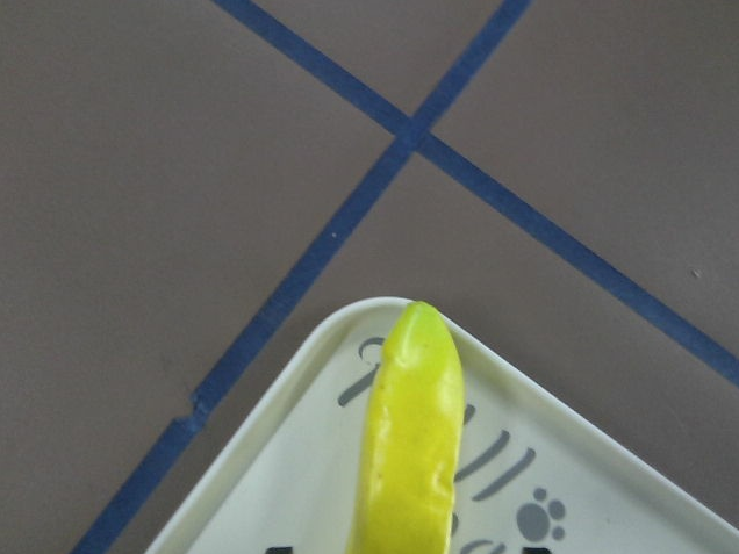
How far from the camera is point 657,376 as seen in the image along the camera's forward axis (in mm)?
212

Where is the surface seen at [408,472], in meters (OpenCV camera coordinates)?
(0.012, 0.059, 0.163)

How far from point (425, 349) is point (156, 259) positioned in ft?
0.35

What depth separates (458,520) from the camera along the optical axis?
19.7cm

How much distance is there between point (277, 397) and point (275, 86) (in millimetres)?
120

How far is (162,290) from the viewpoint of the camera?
0.20 m

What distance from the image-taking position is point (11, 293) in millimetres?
195

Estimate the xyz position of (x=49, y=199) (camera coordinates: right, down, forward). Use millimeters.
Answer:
(-119, -29, 201)

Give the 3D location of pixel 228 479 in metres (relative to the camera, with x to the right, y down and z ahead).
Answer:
(-0.050, 0.071, 0.190)

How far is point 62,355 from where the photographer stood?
19.4 centimetres

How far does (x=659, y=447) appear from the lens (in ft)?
0.69

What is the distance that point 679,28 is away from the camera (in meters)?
0.23

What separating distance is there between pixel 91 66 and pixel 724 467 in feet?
0.96

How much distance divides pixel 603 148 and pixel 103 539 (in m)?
0.24

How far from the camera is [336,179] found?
211 millimetres

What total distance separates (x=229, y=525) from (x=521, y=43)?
21.9 cm

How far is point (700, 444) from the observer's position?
210 mm

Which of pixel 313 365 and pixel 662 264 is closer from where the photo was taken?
pixel 313 365

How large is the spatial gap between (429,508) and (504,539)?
55 millimetres
